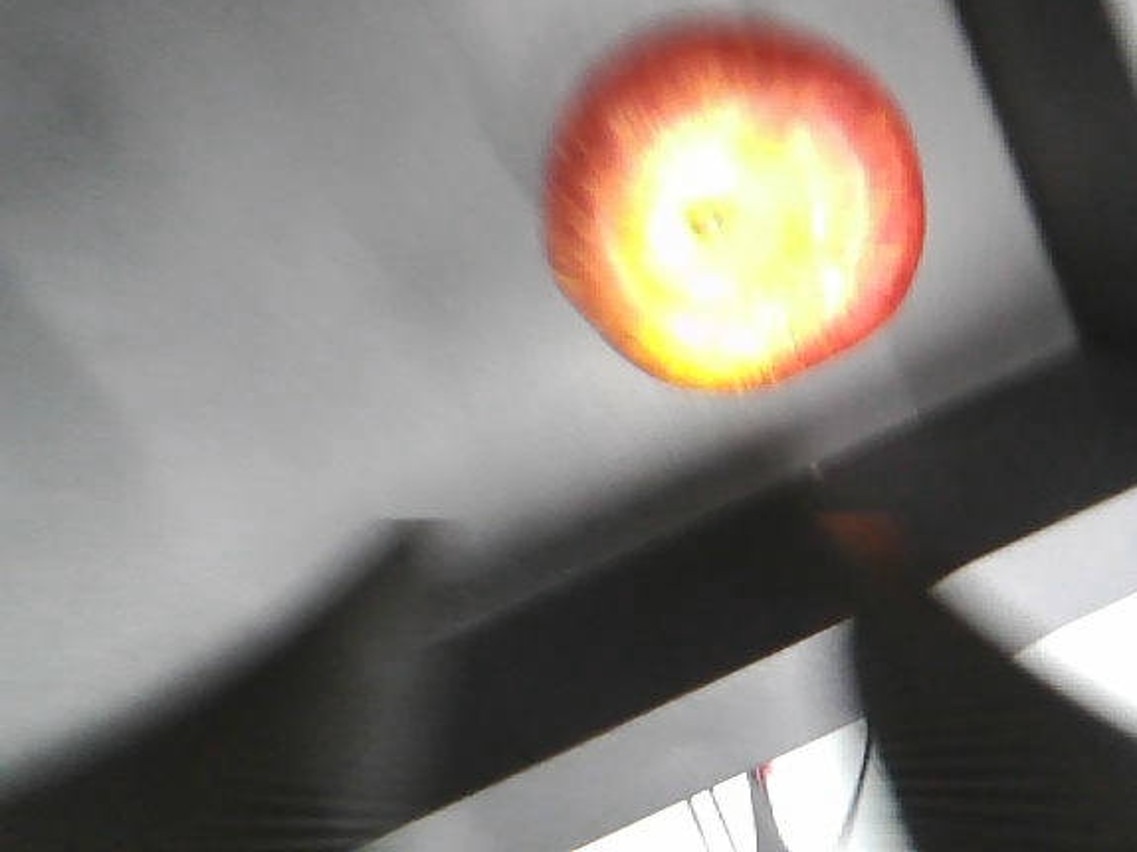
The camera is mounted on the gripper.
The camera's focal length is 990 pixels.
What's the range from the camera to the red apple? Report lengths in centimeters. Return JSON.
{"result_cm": 16.4}

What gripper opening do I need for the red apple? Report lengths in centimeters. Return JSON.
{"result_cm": 6.6}

